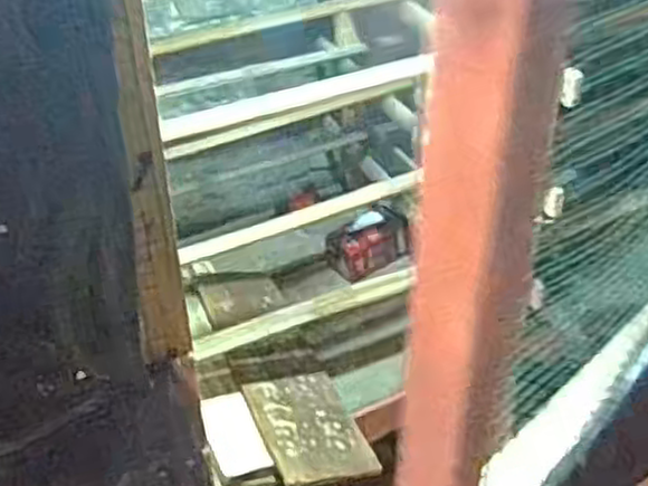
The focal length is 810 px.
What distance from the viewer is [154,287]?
0.669 m

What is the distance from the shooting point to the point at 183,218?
5.872 ft

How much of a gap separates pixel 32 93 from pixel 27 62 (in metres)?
0.020

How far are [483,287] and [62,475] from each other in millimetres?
519

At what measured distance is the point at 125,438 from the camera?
744 millimetres

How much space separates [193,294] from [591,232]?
0.699 m

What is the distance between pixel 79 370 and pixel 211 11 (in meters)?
1.042

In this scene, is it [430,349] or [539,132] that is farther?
[430,349]

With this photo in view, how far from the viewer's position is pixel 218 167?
5.778ft

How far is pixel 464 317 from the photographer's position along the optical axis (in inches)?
15.05

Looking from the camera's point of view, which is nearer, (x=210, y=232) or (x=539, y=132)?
(x=539, y=132)

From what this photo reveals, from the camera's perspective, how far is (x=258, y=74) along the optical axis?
1.641 meters

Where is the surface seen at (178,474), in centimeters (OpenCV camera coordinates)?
(-14.2, 22.5, 80.1)

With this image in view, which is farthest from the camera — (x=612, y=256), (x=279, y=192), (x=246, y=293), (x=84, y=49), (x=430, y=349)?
(x=279, y=192)

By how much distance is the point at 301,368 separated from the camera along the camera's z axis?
1386 mm

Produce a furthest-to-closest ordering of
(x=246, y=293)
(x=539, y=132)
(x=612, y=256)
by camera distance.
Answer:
(x=246, y=293), (x=612, y=256), (x=539, y=132)

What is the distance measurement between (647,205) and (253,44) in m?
0.846

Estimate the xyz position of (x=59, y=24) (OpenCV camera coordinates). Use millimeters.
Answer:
(-149, -124, 463)

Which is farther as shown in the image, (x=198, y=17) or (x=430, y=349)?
(x=198, y=17)

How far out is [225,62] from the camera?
5.386 feet

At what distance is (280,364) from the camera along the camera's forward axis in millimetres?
1375

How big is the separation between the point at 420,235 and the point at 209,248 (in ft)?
4.270

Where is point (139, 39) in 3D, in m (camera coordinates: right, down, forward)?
(-0.122, -0.135, 0.541)
